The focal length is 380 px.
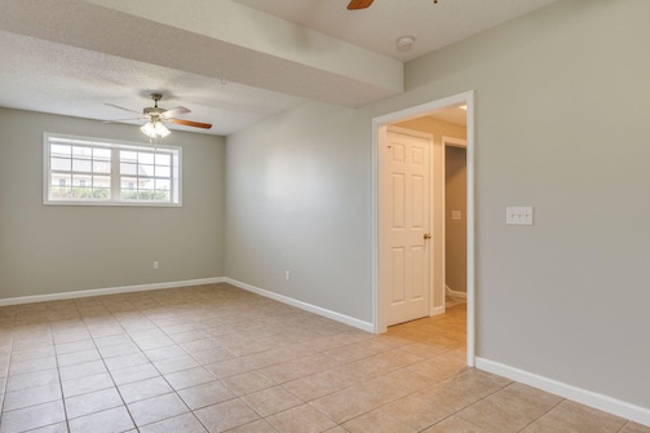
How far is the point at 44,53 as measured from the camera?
3.09 meters

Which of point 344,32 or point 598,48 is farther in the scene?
point 344,32

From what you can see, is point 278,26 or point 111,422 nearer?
point 111,422

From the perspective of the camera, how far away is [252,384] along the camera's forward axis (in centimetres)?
267

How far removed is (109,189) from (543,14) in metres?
5.72

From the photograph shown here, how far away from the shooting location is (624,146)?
2410 millimetres

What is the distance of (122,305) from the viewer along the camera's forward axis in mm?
4832

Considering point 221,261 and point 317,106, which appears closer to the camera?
point 317,106

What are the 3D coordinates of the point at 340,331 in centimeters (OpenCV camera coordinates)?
(15, 120, 395)

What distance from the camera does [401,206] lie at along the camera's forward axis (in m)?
4.26

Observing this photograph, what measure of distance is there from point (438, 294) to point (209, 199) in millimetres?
4070

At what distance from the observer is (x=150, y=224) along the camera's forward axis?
5889mm

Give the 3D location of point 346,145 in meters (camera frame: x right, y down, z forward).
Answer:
(0.23, -0.79, 4.23)

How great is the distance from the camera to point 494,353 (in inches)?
119

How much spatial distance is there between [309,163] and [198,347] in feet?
8.25

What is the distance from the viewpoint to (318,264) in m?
4.62

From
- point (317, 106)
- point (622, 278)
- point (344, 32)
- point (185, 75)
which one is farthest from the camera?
point (317, 106)

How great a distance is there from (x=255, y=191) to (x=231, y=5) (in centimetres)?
354

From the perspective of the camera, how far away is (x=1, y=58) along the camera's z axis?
315cm

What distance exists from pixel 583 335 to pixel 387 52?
2610 mm

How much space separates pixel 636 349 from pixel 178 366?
3.08 meters

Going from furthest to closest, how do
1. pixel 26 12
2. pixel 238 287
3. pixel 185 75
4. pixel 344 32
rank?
pixel 238 287, pixel 185 75, pixel 344 32, pixel 26 12

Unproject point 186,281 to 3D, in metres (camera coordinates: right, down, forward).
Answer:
(-2.37, 1.10, 6.24)
